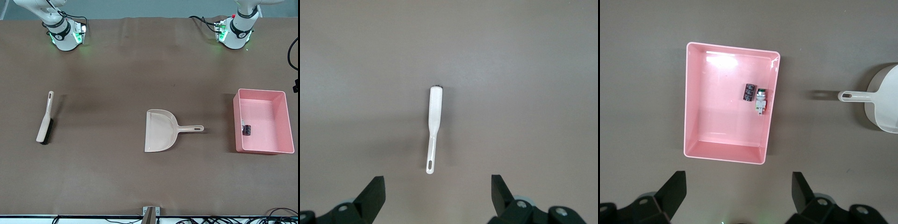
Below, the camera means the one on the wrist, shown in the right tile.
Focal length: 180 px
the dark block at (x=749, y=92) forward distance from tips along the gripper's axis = 41.8cm
